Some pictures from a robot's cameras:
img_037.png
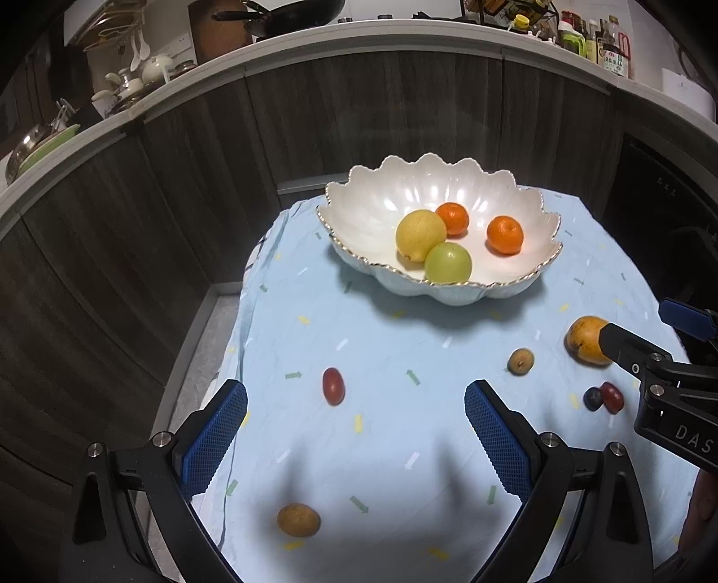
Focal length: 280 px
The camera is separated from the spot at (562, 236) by 32 cm.
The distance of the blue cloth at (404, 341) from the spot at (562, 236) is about 31 cm.
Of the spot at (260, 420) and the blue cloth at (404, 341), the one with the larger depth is the blue cloth at (404, 341).
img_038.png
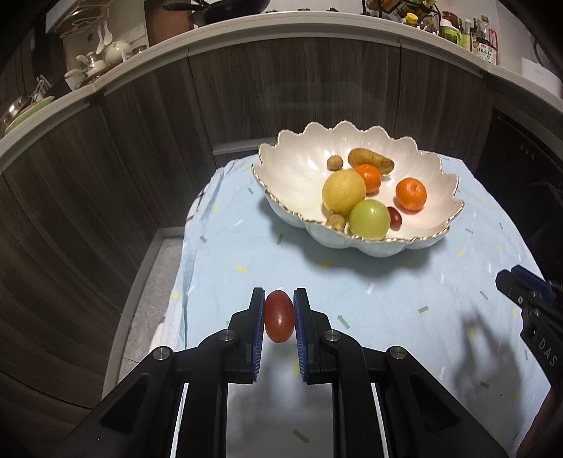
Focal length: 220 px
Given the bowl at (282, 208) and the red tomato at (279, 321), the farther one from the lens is the bowl.
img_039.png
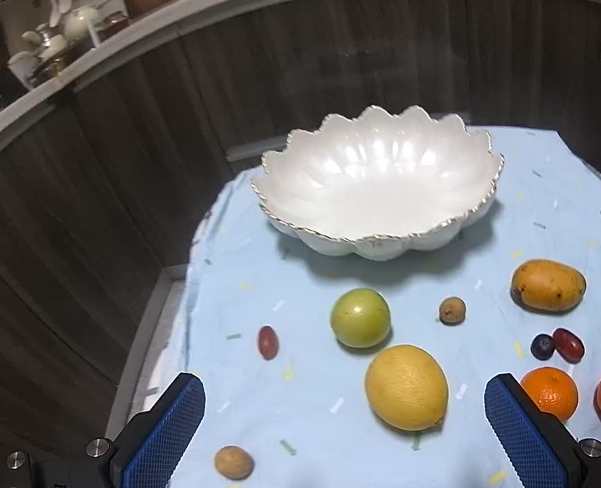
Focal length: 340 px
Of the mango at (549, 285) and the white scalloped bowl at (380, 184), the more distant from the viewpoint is the white scalloped bowl.
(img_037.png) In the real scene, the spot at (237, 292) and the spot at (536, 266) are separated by 102 cm, point to point.
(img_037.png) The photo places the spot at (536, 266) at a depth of 21 cm.
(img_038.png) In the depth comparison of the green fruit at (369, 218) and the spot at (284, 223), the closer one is the green fruit at (369, 218).
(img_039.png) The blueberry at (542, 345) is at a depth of 21 cm.
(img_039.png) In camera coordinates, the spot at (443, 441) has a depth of 19 cm.
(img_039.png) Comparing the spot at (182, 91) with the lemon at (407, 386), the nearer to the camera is the lemon at (407, 386).
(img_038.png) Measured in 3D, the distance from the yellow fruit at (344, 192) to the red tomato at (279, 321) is 18 cm.
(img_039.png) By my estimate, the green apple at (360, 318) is 25 cm from the camera.
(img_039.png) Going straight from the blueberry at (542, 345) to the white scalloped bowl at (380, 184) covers 29 cm.
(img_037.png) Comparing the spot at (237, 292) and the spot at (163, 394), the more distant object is the spot at (237, 292).
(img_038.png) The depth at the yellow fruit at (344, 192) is 23 cm.
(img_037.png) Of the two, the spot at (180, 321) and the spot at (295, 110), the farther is the spot at (180, 321).
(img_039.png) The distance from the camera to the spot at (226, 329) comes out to 32 cm.
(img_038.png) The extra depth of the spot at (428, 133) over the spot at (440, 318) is 36 cm.
